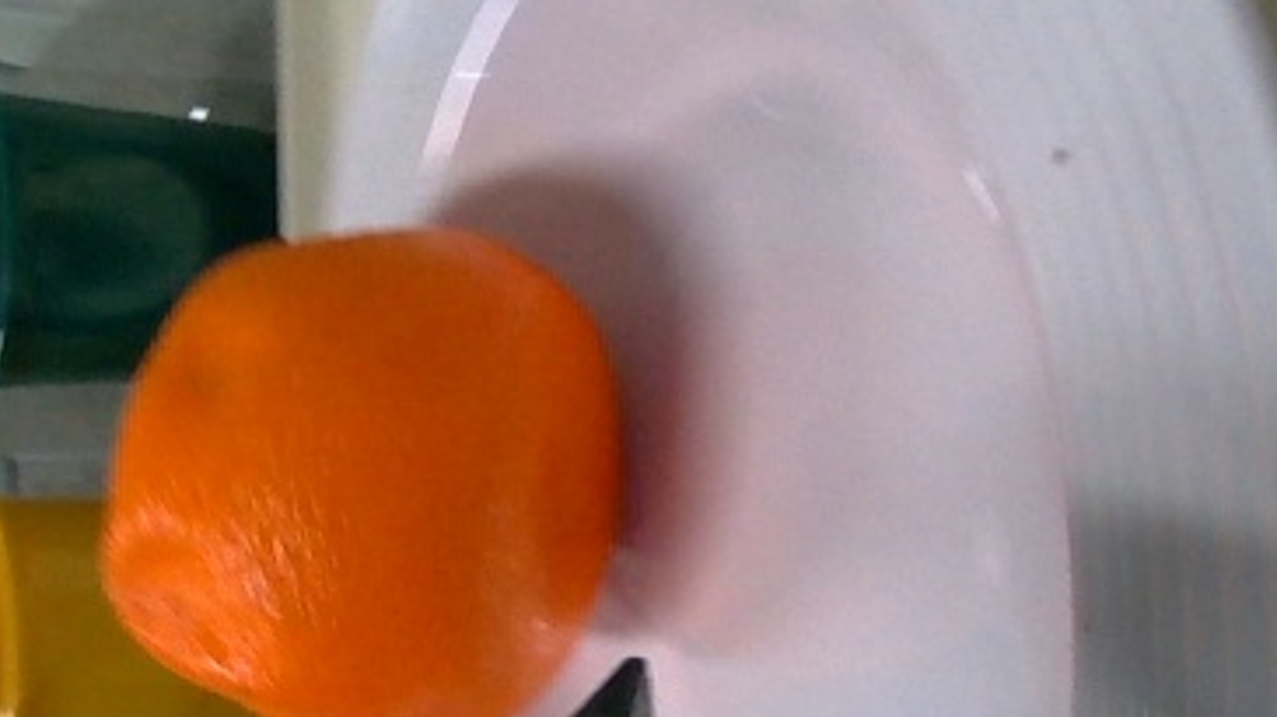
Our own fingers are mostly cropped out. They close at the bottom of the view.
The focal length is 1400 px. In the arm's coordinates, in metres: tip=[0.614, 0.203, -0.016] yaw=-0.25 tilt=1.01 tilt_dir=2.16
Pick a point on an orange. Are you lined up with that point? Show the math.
Orange: at (372, 452)
Where the gripper would land, going straight down: (1035, 681)
Error right in the image ≈ -0.096 m
Error up in the image ≈ 0.019 m
Image right, in the arm's axes = (cos(yaw), sin(yaw)) = (cos(-0.25), sin(-0.25)) = (0.969, -0.247)
Image up, in the arm's axes = (-sin(yaw), cos(yaw)) = (0.247, 0.969)
Move = error right × image right + error up × image up = -0.096 × (0.969, -0.247) + 0.019 × (0.247, 0.969) = (-0.088, 0.042) m
Goal = tip + move = (0.614, 0.203) + (-0.088, 0.042) = (0.526, 0.245) m
Distance to move = √((-0.088)² + 0.042²) = 0.098 m
Lined up (within 0.02 m)? 0.098 ≥ 0.02, so no
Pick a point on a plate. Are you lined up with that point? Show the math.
Plate: at (813, 12)
Where the gripper would land, going straight down: (1035, 681)
Error right in the image ≈ -0.053 m
Error up in the image ≈ 0.072 m
Image right, in the arm's axes = (cos(yaw), sin(yaw)) = (cos(-0.25), sin(-0.25)) = (0.969, -0.247)
Image up, in the arm's axes = (-sin(yaw), cos(yaw)) = (0.247, 0.969)
Move = error right × image right + error up × image up = -0.053 × (0.969, -0.247) + 0.072 × (0.247, 0.969) = (-0.034, 0.083) m
Goal = tip + move = (0.614, 0.203) + (-0.034, 0.083) = (0.580, 0.286) m
Distance to move = √((-0.034)² + 0.083²) = 0.090 m
Lined up (within 0.02 m)? 0.090 ≥ 0.02, so no
